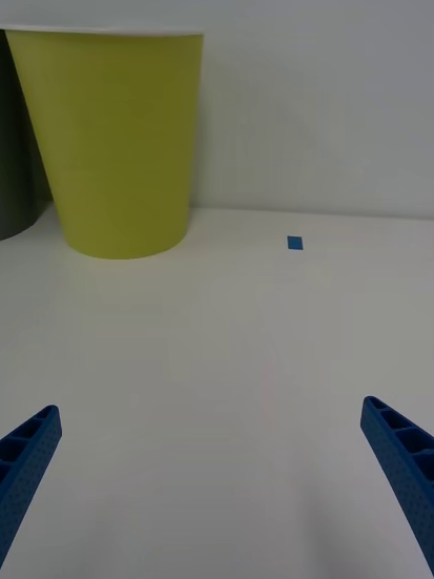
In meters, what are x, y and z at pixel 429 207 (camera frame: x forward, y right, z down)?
(0.582, 0.297, -0.115)

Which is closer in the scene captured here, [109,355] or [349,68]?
[109,355]

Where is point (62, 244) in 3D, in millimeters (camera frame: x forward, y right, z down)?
(519, -195, -57)

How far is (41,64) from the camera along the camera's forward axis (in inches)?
14.38

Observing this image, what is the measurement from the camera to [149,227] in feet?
1.55

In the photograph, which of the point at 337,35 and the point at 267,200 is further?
the point at 267,200

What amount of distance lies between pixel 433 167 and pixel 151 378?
1.531 ft

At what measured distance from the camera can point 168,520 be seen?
0.23 meters

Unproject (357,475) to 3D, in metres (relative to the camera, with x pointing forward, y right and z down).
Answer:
(0.251, 0.086, 0.114)

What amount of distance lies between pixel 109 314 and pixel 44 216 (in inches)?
10.91

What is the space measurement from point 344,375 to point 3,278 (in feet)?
1.21

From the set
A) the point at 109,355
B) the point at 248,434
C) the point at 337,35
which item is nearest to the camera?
the point at 248,434

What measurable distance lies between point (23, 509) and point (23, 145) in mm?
492

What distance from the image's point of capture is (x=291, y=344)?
0.36 metres

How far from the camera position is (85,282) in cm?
44.4

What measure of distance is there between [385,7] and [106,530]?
1.836ft

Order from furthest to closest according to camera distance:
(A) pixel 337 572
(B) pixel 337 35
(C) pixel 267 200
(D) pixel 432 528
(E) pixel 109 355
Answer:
(C) pixel 267 200, (B) pixel 337 35, (E) pixel 109 355, (A) pixel 337 572, (D) pixel 432 528

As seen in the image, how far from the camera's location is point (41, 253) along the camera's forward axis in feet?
1.64

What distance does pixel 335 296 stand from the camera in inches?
16.55

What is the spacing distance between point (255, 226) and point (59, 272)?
262 millimetres

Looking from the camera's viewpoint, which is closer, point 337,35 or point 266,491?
point 266,491

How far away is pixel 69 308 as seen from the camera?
0.41 m

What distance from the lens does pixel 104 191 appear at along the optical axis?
434 mm
